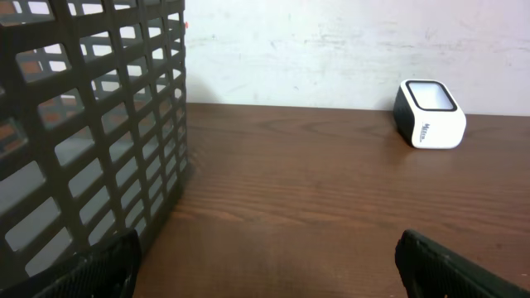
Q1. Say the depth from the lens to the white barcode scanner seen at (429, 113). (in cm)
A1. 43.7

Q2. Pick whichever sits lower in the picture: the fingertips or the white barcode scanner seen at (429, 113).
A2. the fingertips

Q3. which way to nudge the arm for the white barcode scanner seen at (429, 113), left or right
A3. right

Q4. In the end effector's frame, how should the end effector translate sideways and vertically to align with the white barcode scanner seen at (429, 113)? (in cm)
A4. 26.5 to the right, 6.7 down

